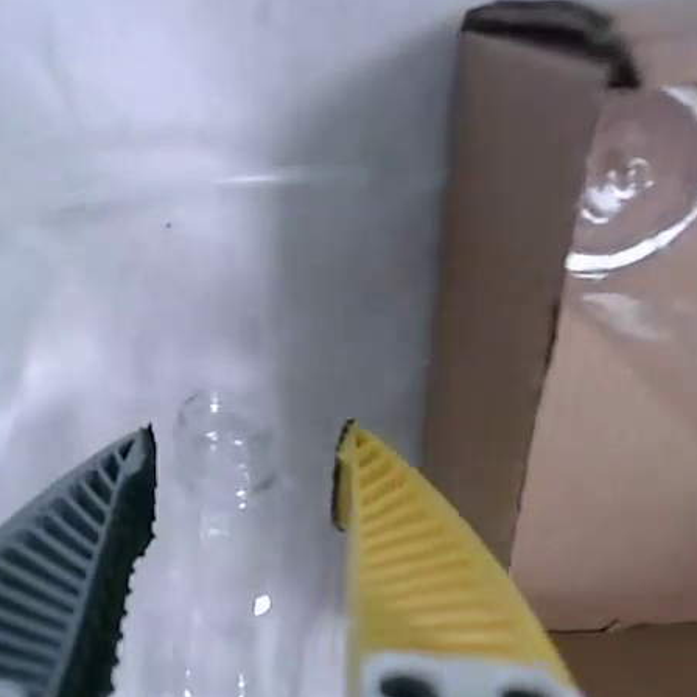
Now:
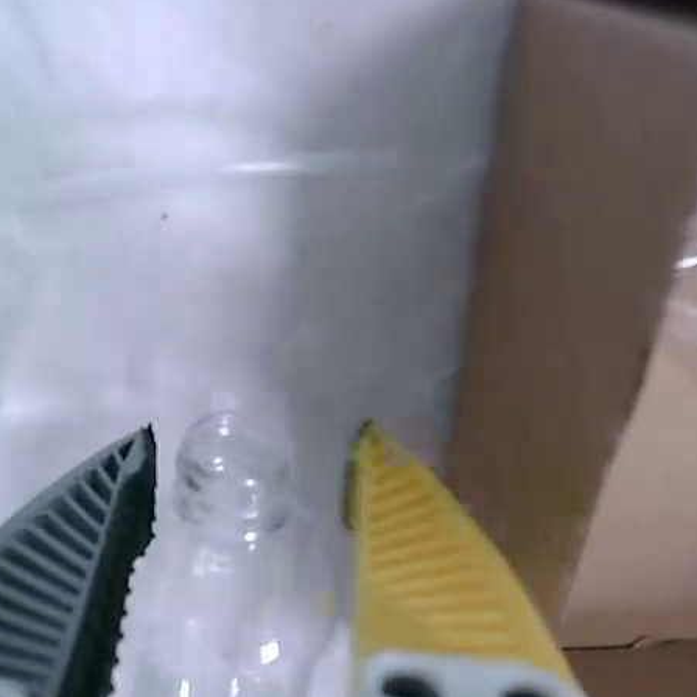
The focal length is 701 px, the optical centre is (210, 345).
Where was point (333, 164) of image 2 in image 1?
[309, 177]
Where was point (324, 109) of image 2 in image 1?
[300, 131]
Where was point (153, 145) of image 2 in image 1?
[156, 162]
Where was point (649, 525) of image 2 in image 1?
[606, 502]
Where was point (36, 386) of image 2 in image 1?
[54, 375]
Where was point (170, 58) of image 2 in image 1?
[170, 89]
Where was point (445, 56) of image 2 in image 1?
[400, 86]
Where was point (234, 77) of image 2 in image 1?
[223, 104]
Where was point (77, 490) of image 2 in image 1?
on the gripper
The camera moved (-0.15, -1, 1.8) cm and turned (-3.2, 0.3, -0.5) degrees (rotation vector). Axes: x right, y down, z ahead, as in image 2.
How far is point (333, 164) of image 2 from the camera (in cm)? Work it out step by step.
In image 1: (309, 177)
Lens distortion: small
With the camera's turn undone = (309, 177) rotated by (3.2, -0.3, 0.5) degrees = (308, 136)
Disparity in y = 136 - 164 = -28 px
Pixels from centre = 136 - 345 = -209 px
Depth = (focal length × move down - pixels from centre × move ahead) / disparity = (701 × (-1) - (-209) × 1.8) / (-28) = (-701 - (-376.2)) / (-28) = -324.8 / (-28) = 11.6 cm
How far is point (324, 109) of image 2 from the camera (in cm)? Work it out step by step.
In image 1: (300, 131)
Lens distortion: small
With the camera's turn undone = (300, 131) rotated by (3.2, -0.3, 0.5) degrees = (300, 88)
Disparity in x = 300 - 324 = -24 px
Pixels from centre = 300 - 210 = 90 px
Depth = (focal length × move right - pixels from centre × move ahead) / disparity = (701 × (-0.15) - 90 × 1.8) / (-24) = (-105.15 - 162) / (-24) = -267.15 / (-24) = 11.1 cm
